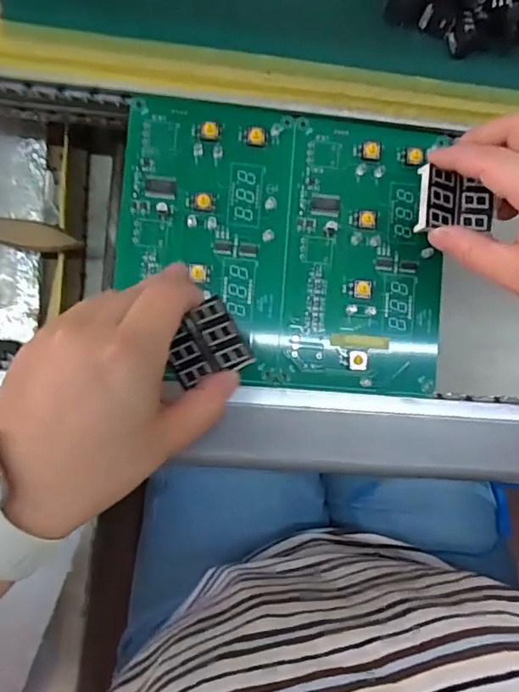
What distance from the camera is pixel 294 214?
1.074 feet

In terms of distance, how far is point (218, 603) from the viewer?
31.6cm

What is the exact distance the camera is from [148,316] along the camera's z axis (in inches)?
8.49

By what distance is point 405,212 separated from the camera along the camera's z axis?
0.34 meters

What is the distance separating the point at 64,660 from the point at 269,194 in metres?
0.47

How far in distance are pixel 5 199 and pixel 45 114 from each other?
7.3 cm

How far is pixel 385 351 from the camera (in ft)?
1.08

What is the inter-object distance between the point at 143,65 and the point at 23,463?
0.24 meters

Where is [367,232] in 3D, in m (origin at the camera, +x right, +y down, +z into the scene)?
(0.068, -0.071, 0.332)

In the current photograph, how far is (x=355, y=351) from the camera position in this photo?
1.071ft

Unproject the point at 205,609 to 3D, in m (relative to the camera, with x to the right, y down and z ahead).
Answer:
(-0.032, 0.158, 0.315)

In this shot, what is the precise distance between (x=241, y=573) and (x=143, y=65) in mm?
324

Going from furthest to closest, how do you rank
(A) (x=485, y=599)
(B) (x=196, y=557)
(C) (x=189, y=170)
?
(B) (x=196, y=557), (C) (x=189, y=170), (A) (x=485, y=599)

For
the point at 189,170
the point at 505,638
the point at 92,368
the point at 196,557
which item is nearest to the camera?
the point at 92,368

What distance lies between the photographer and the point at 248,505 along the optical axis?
1.514 feet

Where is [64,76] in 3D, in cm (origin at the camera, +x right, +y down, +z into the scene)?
(-11.7, -16.1, 31.4)

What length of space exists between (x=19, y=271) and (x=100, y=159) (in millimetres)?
112

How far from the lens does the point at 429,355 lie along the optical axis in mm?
333

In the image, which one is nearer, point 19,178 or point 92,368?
point 92,368

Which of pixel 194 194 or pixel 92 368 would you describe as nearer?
pixel 92 368

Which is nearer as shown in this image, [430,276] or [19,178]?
[430,276]

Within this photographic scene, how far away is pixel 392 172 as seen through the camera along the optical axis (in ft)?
1.10

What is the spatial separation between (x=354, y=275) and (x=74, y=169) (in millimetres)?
233
